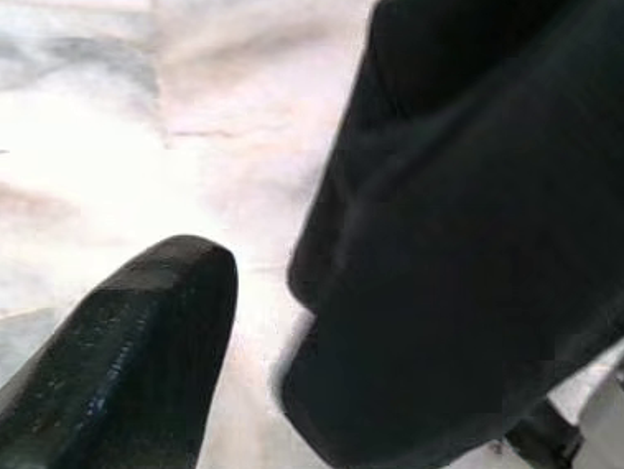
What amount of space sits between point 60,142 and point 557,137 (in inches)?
32.33

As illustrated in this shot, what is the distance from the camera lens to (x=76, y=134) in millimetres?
834

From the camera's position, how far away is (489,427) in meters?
0.11

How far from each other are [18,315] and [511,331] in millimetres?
733

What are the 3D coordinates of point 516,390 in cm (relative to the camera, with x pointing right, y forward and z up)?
(3.1, 9.8, -2.4)

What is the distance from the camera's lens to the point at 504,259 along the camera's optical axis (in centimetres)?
9.1

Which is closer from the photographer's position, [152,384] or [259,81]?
[152,384]

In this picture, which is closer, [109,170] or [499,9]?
[499,9]

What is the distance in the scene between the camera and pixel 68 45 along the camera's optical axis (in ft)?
2.89

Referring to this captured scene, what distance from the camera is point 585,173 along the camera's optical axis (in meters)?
0.08

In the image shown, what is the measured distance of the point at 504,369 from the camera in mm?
97

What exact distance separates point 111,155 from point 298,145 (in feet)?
0.74

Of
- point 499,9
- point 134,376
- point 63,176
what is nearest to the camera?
point 134,376

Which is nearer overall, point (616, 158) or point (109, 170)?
point (616, 158)

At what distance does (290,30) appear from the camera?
36.61 inches

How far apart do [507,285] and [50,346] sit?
0.06 meters

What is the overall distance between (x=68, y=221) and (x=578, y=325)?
768 mm

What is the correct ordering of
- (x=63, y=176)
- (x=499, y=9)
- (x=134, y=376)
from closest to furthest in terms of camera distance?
(x=134, y=376) < (x=499, y=9) < (x=63, y=176)

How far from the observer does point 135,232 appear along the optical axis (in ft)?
2.60

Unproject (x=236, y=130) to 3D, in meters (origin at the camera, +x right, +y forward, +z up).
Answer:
(-0.093, 0.860, 0.131)

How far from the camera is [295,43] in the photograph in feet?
3.03

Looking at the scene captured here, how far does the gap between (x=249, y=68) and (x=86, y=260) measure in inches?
12.76

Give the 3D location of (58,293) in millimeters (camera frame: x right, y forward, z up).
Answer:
(-269, 756, -64)
